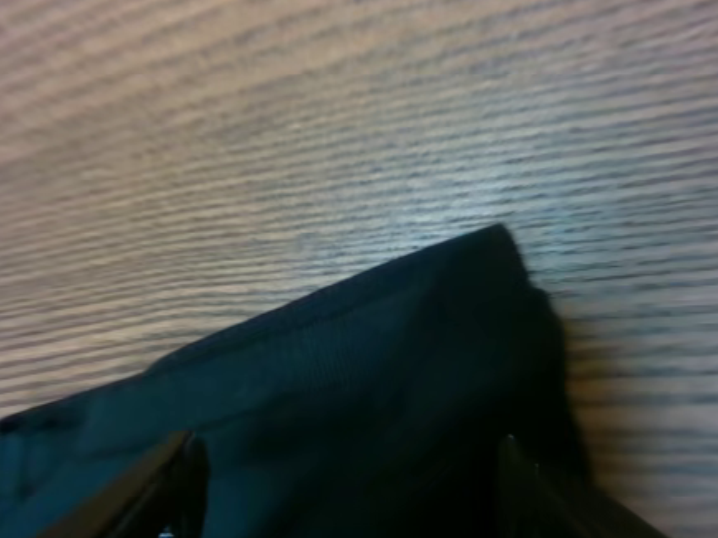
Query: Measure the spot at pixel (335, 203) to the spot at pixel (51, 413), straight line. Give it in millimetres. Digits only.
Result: 98
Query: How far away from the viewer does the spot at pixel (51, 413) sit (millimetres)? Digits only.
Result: 146
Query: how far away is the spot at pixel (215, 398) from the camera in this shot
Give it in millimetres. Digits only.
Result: 133
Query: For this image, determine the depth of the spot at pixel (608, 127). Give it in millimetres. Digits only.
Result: 118
